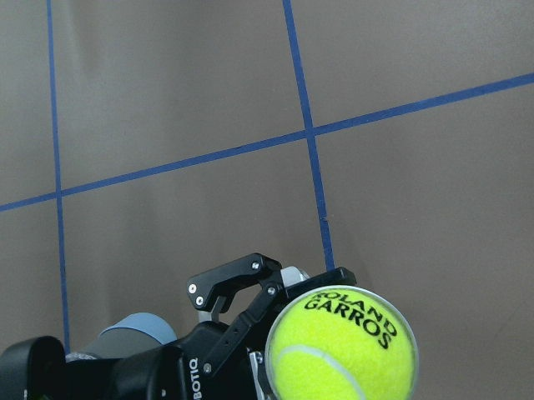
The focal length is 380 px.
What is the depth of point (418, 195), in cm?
40.7
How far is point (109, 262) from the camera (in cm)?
54.5
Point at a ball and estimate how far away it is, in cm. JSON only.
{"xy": [340, 343], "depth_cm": 16.3}
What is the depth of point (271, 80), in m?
0.48
